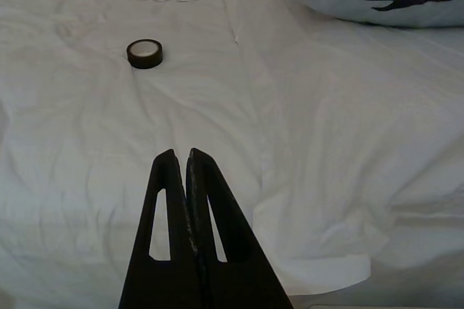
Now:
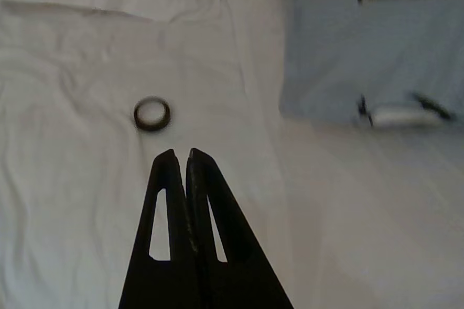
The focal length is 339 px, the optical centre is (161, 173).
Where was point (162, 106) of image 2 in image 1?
[155, 45]
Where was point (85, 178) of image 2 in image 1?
[73, 94]
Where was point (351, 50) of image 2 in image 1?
out of view
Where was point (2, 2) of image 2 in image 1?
out of view
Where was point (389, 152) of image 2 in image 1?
[378, 38]
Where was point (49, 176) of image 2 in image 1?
[36, 92]
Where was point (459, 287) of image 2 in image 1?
[463, 127]
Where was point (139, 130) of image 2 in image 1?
[132, 65]
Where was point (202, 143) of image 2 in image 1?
[193, 73]
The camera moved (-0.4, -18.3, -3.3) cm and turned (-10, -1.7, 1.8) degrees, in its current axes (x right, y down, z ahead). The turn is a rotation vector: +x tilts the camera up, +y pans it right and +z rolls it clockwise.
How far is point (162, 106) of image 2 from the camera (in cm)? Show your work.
Same point in image 1: (155, 45)
Lens distortion: small
With the camera's turn undone = (155, 45) rotated by (10, 1.7, -1.8) degrees = (160, -28)
Shift in y = -28 − 106 = -134 px
Pixels from centre = -28 − 173 = -201 px
Depth = (focal length × move down − pixels from centre × move ahead) / shift = (339 × (-18.3) − (-201) × (-3.3)) / (-134) = (-6203.7 − 663.3) / (-134) = -6867 / (-134) = 51.2 cm
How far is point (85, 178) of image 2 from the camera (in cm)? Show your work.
Same point in image 1: (73, 94)
Lens distortion: small
With the camera's turn undone = (73, 94) rotated by (10, 1.7, -1.8) degrees = (75, 32)
Shift in y = 32 − 178 = -146 px
Pixels from centre = 32 − 173 = -141 px
Depth = (focal length × move down − pixels from centre × move ahead) / shift = (339 × (-18.3) − (-141) × (-3.3)) / (-146) = (-6203.7 − 465.3) / (-146) = -6669 / (-146) = 45.7 cm
